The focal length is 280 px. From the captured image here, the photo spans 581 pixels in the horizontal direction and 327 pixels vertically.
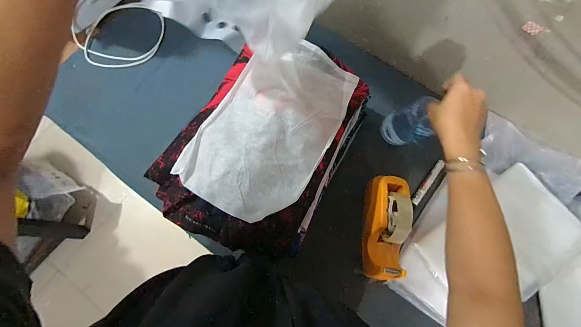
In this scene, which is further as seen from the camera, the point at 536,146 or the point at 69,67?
the point at 69,67

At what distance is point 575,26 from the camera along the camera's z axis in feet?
1.345

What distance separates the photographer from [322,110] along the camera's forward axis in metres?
0.467

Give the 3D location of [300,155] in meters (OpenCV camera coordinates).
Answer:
(0.016, -0.013, 0.441)

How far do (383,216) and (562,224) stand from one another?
378 millimetres

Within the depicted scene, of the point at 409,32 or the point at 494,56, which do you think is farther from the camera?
the point at 409,32

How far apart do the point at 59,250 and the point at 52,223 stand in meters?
0.149

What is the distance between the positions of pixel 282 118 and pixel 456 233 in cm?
29.8

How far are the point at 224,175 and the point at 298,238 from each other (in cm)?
15.4

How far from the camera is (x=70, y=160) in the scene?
1.484 m

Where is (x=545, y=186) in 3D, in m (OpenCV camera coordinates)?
(0.552, 0.050, 0.602)

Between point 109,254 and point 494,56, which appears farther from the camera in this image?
point 109,254

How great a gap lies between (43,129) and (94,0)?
39.16 inches

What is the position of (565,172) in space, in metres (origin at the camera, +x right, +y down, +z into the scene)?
(0.577, 0.018, 0.584)

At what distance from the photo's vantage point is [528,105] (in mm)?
553

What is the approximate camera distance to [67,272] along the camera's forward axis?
1.253 metres

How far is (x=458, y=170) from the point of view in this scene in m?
0.372

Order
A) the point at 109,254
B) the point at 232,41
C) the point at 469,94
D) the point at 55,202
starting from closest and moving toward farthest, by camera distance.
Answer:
the point at 469,94
the point at 232,41
the point at 55,202
the point at 109,254

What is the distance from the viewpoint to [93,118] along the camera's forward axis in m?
0.679

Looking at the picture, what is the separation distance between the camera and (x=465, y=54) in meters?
0.546

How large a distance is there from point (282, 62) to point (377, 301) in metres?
0.483

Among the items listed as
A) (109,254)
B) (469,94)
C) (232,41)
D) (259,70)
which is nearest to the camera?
(469,94)

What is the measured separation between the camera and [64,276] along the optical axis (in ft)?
4.089
